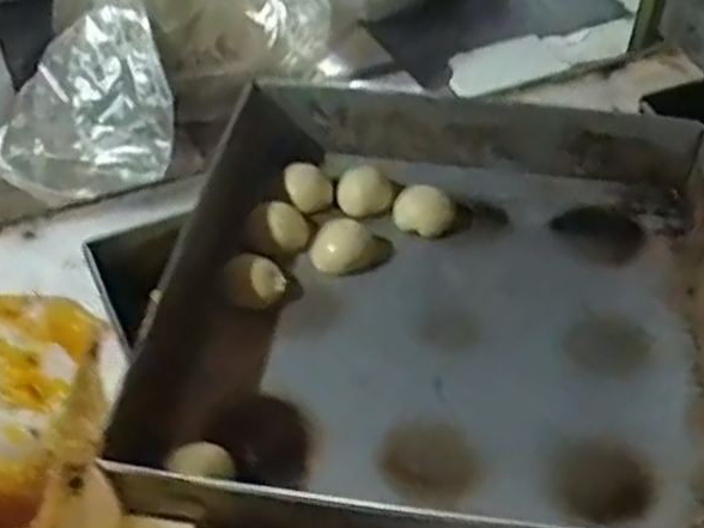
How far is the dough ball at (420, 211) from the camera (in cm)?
76.2
